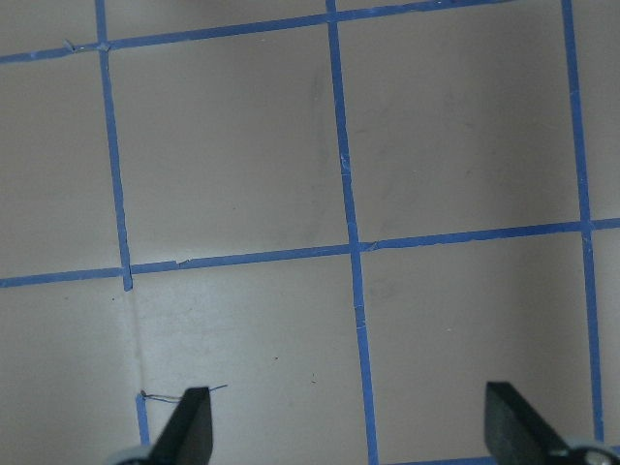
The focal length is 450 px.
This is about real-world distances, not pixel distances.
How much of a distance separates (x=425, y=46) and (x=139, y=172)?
327 millimetres

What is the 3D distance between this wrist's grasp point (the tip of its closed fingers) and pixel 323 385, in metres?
0.340

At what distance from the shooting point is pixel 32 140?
483 mm

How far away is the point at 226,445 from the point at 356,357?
0.566 feet

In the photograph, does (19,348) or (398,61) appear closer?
(398,61)

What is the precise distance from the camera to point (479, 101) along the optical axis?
46.2 centimetres

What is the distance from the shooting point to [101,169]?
0.482m

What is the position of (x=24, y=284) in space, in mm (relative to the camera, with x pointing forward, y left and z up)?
(492, 315, -57)

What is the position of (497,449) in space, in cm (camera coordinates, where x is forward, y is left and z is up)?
(13.5, -5.6, -6.5)

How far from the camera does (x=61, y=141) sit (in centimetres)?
48.2

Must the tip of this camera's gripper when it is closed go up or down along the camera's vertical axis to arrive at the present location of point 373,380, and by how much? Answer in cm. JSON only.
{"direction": "down", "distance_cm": 10.0}

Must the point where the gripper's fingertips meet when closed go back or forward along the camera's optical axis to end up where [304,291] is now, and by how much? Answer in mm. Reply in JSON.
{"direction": "forward", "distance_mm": 319}

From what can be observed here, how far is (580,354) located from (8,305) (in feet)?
2.028

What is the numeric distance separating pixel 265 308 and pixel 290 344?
0.152ft

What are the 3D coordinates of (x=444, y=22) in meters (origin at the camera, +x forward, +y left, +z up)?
(0.460, -0.135, 0.214)

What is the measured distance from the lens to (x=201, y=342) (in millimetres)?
486

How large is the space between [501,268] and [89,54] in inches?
19.24

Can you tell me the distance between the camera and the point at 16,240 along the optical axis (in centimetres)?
49.0

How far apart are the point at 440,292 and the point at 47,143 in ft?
1.467

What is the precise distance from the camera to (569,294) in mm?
468

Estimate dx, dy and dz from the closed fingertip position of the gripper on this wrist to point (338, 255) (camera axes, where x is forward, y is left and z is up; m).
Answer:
(0.316, -0.016, 0.034)

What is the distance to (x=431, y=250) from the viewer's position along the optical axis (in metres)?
0.471

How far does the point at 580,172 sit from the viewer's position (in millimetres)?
461
